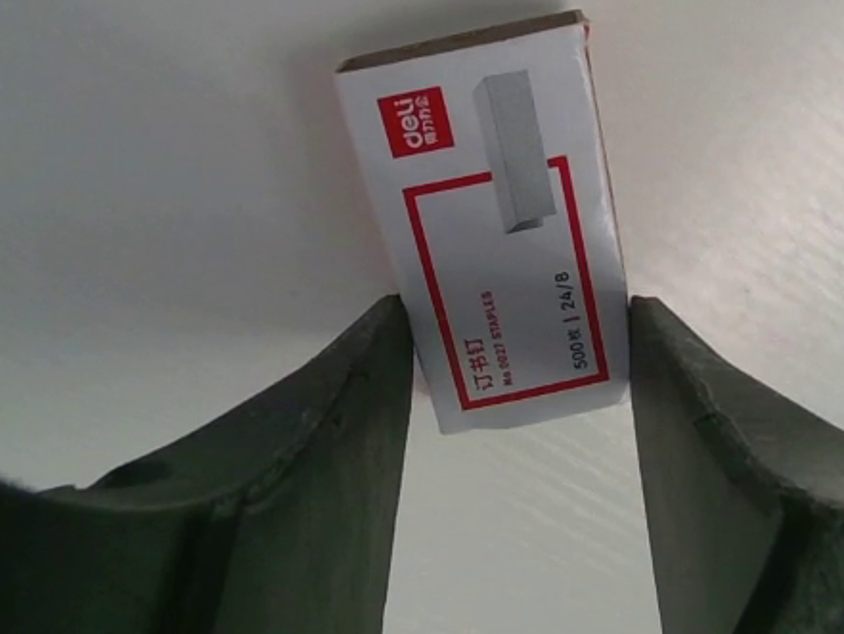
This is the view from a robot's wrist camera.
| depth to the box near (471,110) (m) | 0.124 |
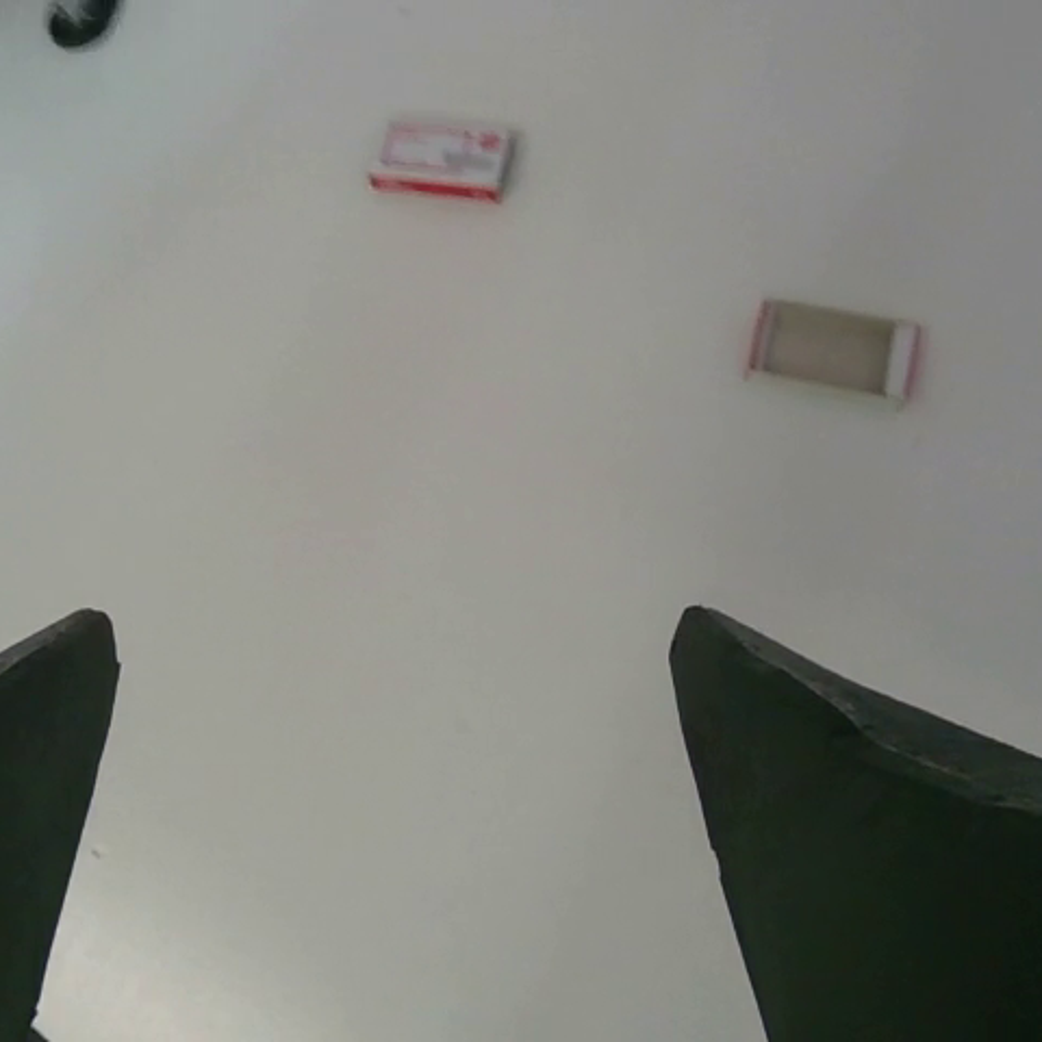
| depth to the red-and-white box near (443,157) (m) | 0.476 |
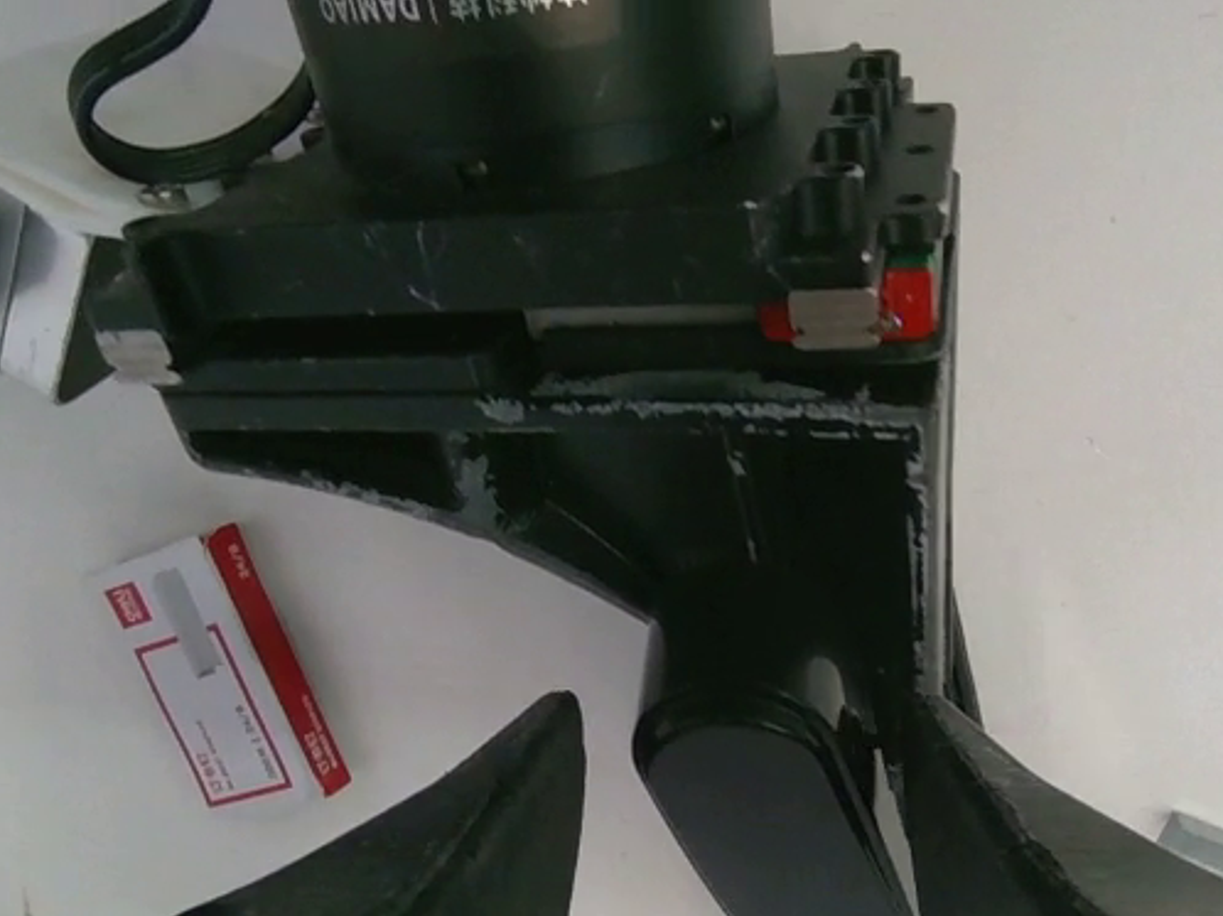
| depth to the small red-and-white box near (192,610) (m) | 0.241 |
